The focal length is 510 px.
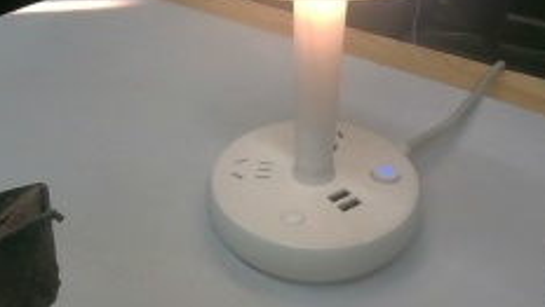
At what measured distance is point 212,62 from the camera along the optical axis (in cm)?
46.6

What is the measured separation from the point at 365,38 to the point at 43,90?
12.65 inches

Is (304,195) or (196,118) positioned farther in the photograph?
(196,118)

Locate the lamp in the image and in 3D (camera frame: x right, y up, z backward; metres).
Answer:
(315,71), at (0.020, 0.038, -0.239)

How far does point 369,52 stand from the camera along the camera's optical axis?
512mm

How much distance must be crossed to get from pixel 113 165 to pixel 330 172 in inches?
6.00

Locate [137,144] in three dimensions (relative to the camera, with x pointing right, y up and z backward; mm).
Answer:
(-97, 7, -362)

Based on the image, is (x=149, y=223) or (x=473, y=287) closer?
(x=473, y=287)

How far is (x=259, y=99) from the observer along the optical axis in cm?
41.1

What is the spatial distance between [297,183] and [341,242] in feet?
0.155

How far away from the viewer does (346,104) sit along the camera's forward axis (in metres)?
0.404

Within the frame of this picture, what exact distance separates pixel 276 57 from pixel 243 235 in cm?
25.2

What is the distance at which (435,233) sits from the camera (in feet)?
0.954

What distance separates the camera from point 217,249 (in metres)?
0.280

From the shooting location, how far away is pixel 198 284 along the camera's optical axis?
260 millimetres

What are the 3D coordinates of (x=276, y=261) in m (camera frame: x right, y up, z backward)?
(0.002, -0.053, -0.250)

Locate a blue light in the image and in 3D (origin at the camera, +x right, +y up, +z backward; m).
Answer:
(386,174), at (0.062, -0.012, -0.282)

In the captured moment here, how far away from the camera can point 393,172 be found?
28.3 centimetres
